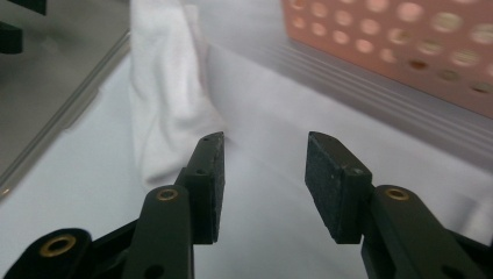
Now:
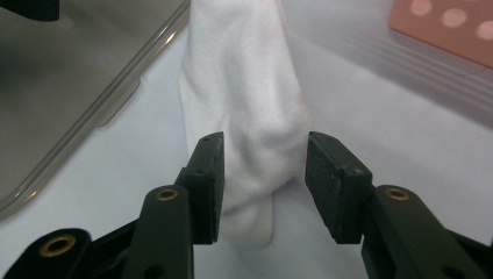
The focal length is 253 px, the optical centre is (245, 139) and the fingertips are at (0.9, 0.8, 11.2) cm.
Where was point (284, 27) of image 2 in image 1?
[196, 41]
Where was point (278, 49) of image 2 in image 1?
[189, 59]
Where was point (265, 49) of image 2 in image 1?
[179, 59]
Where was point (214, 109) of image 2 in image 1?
[151, 107]
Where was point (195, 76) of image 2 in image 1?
[137, 82]
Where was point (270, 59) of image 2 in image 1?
[183, 67]
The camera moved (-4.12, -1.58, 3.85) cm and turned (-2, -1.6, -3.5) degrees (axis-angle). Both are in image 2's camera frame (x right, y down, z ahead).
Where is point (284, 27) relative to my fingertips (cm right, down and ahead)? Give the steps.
Match in image 1: (196, 41)
Lens distortion: small
Corrected for the turn = (196, 41) rotated by (2, 1.6, 3.5) degrees = (209, 29)
Parallax in x = 209 - 284 = -75 px
Pixels from centre = 209 - 245 = -36 px
Depth = (focal length × move right - pixels from centre × move ahead) / parallax = (253 × (-4.12) - (-36) × 3.85) / (-75) = (-1042.36 - (-138.6)) / (-75) = -903.76 / (-75) = 12.1 cm
Right of the camera = (x - centre x) × depth / focal length = (284 - 245) × 12.1 / 253 = 1.9 cm
Down from the camera = (y - centre y) × depth / focal length = (27 - 139) × 12.1 / 253 = -5.4 cm
Offset = (right, down, depth) - fingertips = (1.9, -5.4, 12.1) - (0.9, 0.8, 11.2) = (1.0, -6.2, 0.9) cm
If I closed now, would that point be between the fingertips? no
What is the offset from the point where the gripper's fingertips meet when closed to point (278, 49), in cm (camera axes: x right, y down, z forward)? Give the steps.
Match in image 1: (189, 59)
Lens distortion: small
Corrected for the turn = (189, 59) rotated by (2, 1.6, 3.5) degrees = (201, 47)
Parallax in x = 201 - 278 = -77 px
Pixels from centre = 201 - 245 = -44 px
Depth = (focal length × move right - pixels from centre × move ahead) / parallax = (253 × (-4.12) - (-44) × 3.85) / (-77) = (-1042.36 - (-169.4)) / (-77) = -872.96 / (-77) = 11.3 cm
Right of the camera = (x - centre x) × depth / focal length = (278 - 245) × 11.3 / 253 = 1.5 cm
Down from the camera = (y - centre y) × depth / focal length = (49 - 139) × 11.3 / 253 = -4.0 cm
Offset = (right, down, depth) - fingertips = (1.5, -4.0, 11.3) - (0.9, 0.8, 11.2) = (0.6, -4.8, 0.1) cm
If I closed now, would that point be between the fingertips? no
